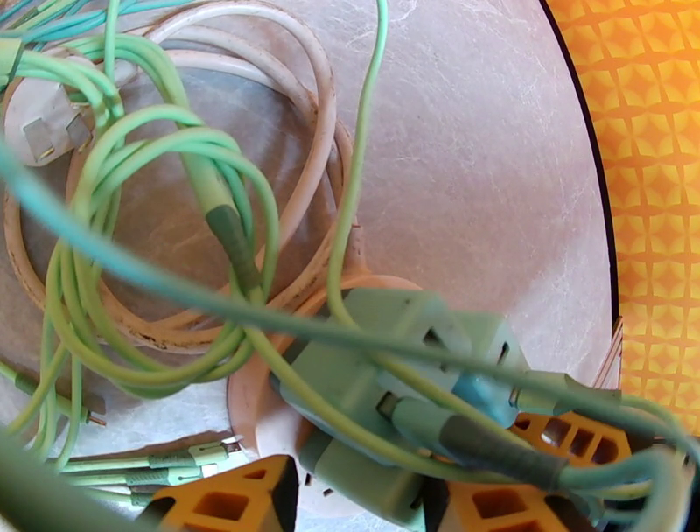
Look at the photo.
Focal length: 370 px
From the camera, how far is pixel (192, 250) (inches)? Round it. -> ~5 inches.
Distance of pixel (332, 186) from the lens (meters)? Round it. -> ~0.15 meters.
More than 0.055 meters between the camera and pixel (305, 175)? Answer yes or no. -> Yes.
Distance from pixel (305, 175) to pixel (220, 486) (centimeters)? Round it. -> ~10 centimeters.
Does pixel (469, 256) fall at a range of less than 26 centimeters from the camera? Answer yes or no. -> Yes.
